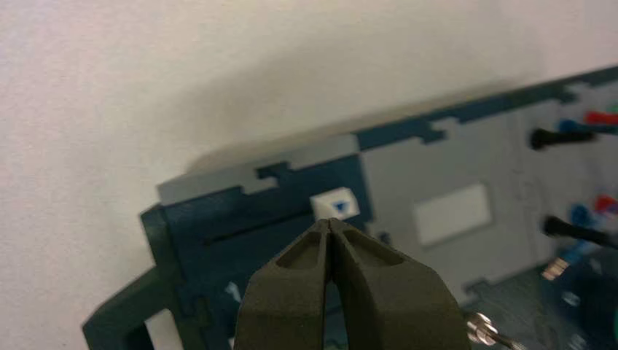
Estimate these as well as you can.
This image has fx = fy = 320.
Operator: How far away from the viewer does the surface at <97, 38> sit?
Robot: I'd say 21.2 centimeters.
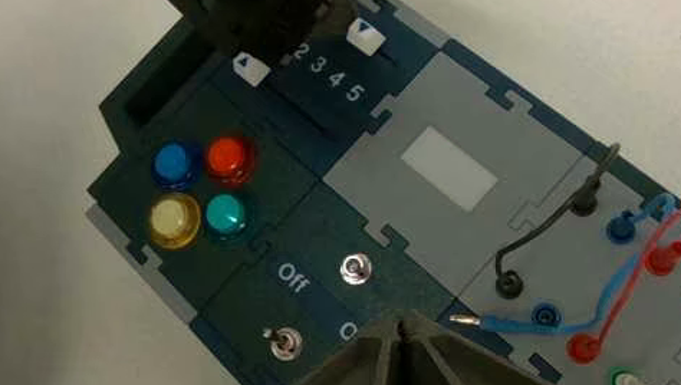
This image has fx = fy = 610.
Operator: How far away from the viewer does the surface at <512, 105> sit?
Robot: I'd say 32.4 centimeters.
